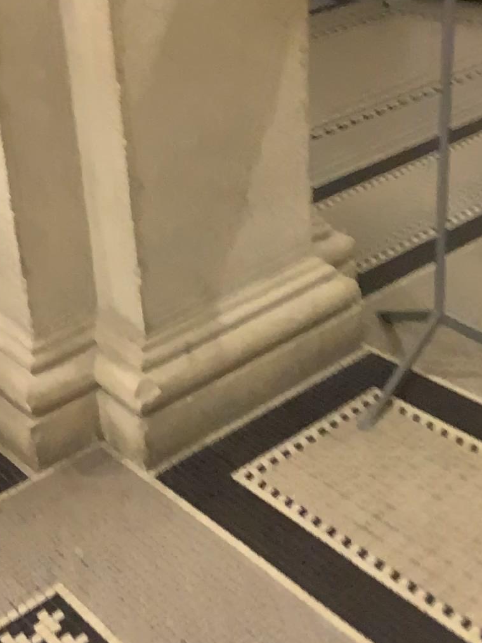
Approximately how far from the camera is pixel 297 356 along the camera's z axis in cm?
254

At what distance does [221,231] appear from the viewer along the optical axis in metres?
2.32

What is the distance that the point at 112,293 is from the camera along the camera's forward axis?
2239mm

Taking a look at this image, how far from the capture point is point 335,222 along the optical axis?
11.2ft

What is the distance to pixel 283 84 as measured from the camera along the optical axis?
7.46ft

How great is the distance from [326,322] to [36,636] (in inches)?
42.4

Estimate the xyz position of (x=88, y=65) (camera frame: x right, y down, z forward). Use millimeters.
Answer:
(-309, -519, 2013)

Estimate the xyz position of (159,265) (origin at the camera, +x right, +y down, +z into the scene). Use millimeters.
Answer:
(-178, -123, 2216)

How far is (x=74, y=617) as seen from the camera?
1930mm

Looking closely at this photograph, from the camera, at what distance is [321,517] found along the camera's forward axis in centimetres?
215

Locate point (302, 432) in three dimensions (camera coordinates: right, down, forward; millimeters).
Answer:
(143, 257, 2418)

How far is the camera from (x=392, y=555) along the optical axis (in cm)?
204

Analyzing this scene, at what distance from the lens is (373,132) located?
13.6ft
